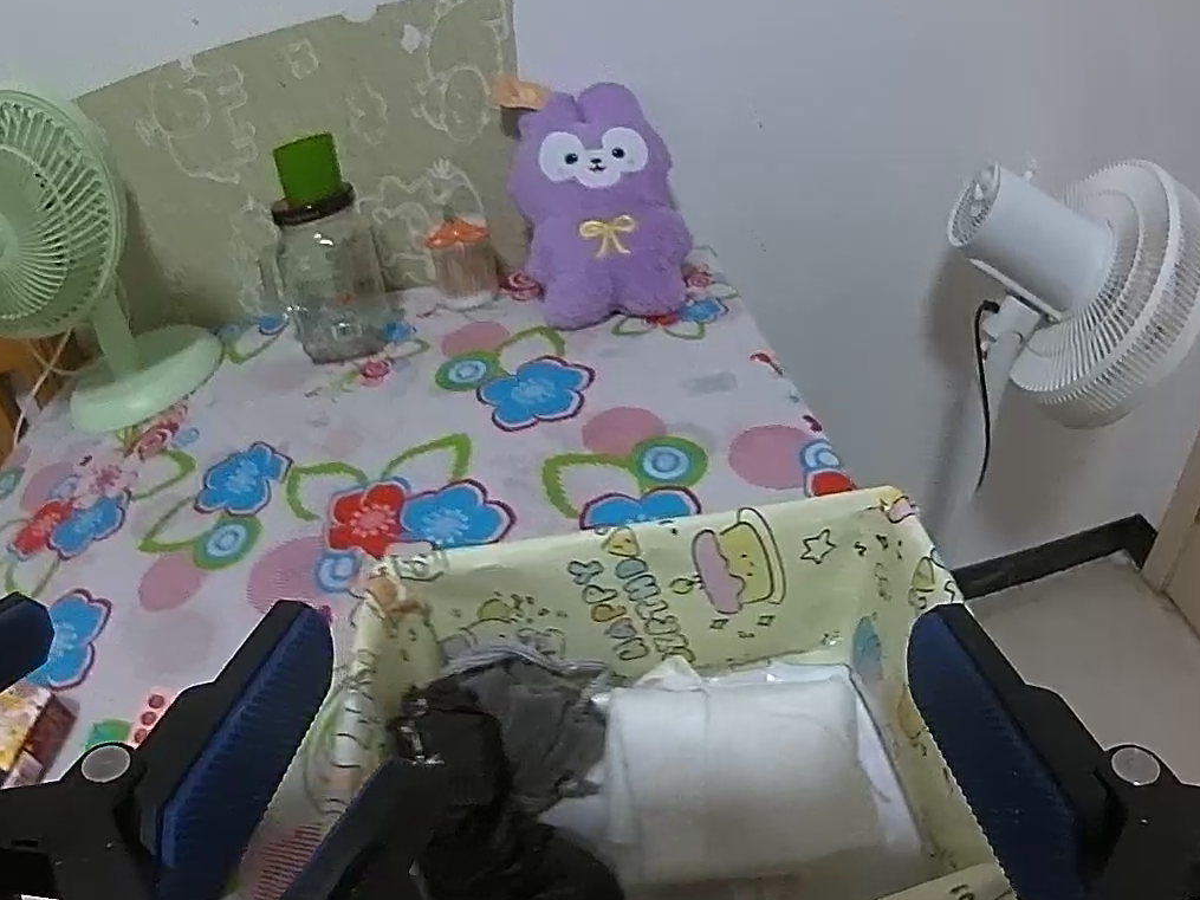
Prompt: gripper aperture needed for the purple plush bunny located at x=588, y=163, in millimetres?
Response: 119 mm

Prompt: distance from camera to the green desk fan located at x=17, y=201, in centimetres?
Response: I'd say 37.7 cm.

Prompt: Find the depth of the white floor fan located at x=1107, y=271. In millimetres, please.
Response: Somewhere near 563 mm.

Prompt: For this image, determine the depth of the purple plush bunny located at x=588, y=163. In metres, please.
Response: Maybe 0.571 m.

